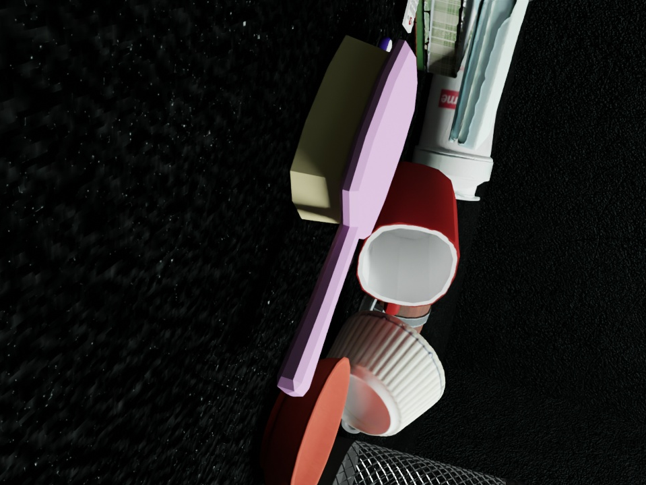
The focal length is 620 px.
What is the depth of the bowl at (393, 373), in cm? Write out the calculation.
Edge pixels: (383, 312), (383, 437)
Physical span across the line of sight ≈ 11.4 cm
Span in the image = 437 - 312 = 125 px
Depth = focal length · physical span / span in the image = 620 · 11.4 / 125 = 56.5 cm
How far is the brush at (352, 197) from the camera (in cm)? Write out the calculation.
Edge pixels: (399, 40), (283, 393)
Physical span across the line of sight ≈ 23.0 cm
Span in the image = √((399 - 283)² + (393 - 40)²) = 372 px
Depth = focal length · physical span / span in the image = 620 · 23.0 / 372 = 38.3 cm
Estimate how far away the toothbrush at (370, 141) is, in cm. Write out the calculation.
Edge pixels: (403, 47), (350, 238)
Physical span across the line of sight ≈ 15.2 cm
Span in the image = √((403 - 350)² + (238 - 47)²) = 198 px
Depth = focal length · physical span / span in the image = 620 · 15.2 / 198 = 47.6 cm
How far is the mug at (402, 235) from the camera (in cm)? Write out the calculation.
Edge pixels: (408, 162), (408, 307)
Physical span across the line of sight ≈ 12.6 cm
Span in the image = 307 - 162 = 145 px
Depth = focal length · physical span / span in the image = 620 · 12.6 / 145 = 53.9 cm
